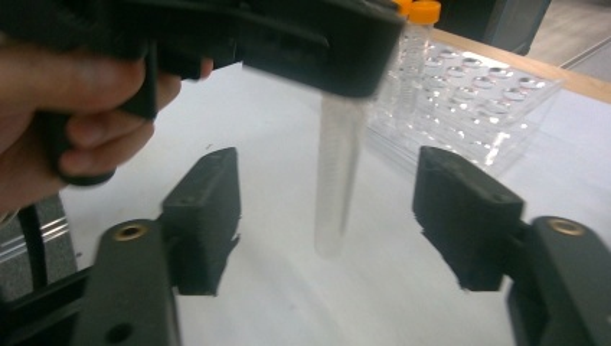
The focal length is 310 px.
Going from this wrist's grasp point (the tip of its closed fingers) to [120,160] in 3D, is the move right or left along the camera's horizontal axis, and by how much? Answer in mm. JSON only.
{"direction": "left", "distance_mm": 92}

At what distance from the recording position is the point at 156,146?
1.039 feet

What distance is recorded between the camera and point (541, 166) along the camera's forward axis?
0.886ft

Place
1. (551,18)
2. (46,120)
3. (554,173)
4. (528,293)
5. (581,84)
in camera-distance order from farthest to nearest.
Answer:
(551,18)
(581,84)
(554,173)
(46,120)
(528,293)

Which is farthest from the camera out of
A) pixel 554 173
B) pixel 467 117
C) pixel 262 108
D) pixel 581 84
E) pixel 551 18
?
pixel 551 18

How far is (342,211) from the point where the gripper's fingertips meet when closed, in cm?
13.5

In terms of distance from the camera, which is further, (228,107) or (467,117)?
(228,107)

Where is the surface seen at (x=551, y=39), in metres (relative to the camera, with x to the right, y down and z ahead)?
(1.667, -0.902, 2.106)

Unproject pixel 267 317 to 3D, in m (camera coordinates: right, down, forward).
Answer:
(-0.023, 0.089, 0.191)

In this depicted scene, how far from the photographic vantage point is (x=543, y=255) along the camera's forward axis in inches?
2.50

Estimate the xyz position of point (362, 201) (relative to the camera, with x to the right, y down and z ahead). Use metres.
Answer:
(0.046, 0.023, 0.253)

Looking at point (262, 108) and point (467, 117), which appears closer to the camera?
point (467, 117)

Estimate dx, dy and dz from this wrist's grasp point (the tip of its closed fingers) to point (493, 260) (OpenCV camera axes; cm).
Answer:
(3.8, 1.5, -3.4)

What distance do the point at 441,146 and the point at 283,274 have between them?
163 millimetres

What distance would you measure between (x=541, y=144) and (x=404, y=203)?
15.6cm

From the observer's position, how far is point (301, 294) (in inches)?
7.86

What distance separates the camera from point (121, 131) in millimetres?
133

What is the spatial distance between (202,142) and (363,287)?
0.694 ft

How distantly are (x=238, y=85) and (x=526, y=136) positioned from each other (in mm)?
314

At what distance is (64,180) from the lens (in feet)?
0.473

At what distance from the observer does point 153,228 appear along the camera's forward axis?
0.071m

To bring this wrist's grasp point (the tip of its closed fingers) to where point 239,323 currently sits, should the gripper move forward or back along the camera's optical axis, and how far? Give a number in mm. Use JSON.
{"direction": "forward", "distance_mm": 76}

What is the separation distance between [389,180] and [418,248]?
6.7cm

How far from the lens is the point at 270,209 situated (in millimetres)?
251

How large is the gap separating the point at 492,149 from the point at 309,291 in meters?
0.161

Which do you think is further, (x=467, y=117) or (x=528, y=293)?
(x=467, y=117)

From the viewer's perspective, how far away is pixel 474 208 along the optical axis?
76 millimetres
